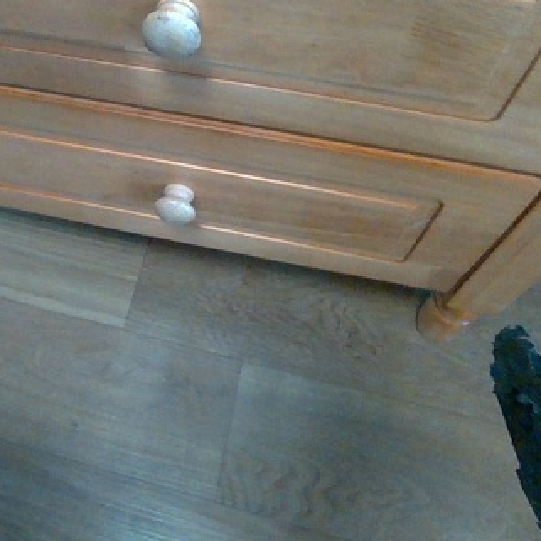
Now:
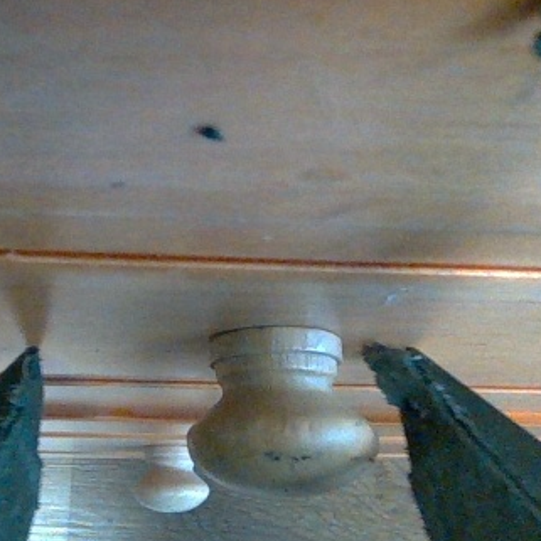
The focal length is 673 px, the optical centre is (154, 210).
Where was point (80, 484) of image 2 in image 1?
[138, 292]
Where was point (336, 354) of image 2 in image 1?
[190, 11]
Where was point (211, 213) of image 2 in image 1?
out of view
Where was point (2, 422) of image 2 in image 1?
on the gripper
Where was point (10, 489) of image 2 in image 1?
on the gripper
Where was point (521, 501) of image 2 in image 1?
on the gripper
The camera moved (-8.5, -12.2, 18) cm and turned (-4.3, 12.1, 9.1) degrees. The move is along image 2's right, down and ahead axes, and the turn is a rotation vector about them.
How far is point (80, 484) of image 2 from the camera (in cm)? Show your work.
In image 1: (138, 292)
Lens distortion: small
Corrected for the turn = (138, 292) rotated by (4.3, -12.1, -9.1) degrees = (4, 256)
Shift in y = 256 - 484 = -228 px
Pixels from centre = 256 - 210 = 46 px
Depth = (focal length * move down - pixels from centre * move ahead) / shift = (673 * (-12.2) - 46 * 18) / (-228) = (-8210.6 - 828) / (-228) = -9038.6 / (-228) = 39.6 cm
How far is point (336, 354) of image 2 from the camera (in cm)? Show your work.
In image 1: (190, 11)
Lens distortion: small
Corrected for the turn = (190, 11) rotated by (4.3, -12.1, -9.1) degrees = (9, -41)
Shift in y = -41 - 354 = -395 px
Pixels from centre = -41 - 210 = -251 px
Depth = (focal length * move down - pixels from centre * move ahead) / shift = (673 * (-12.2) - (-251) * 18) / (-395) = (-8210.6 - (-4518)) / (-395) = -3692.6 / (-395) = 9.3 cm
